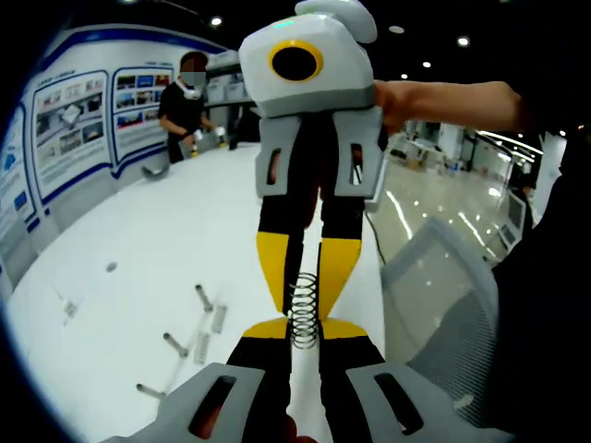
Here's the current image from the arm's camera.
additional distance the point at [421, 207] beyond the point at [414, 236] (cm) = 241.4
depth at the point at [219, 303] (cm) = 29.1
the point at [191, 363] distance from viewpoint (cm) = 19.2
